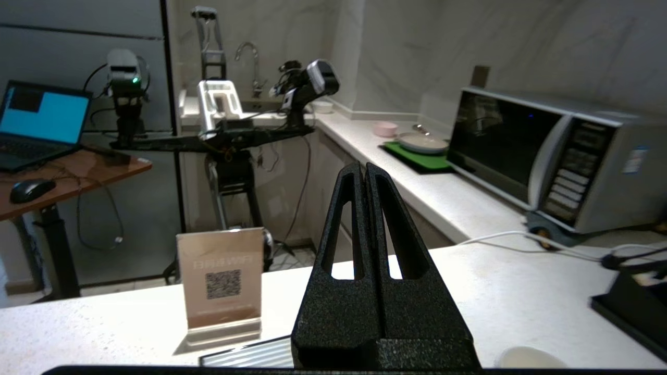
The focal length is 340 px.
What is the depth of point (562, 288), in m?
0.630
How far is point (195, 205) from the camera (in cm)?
183.9
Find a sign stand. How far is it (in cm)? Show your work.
Pixel: (222, 284)
Endpoints: (184, 292), (261, 286)
Size in pixels = sqrt((261 - 184)**2 + (292 - 286)**2) = 77 px
True size ~ 9.8 cm
Depth = focal length * true size / size in pixels = 340 * 9.8 / 77 = 43.3 cm
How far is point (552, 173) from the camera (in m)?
0.803
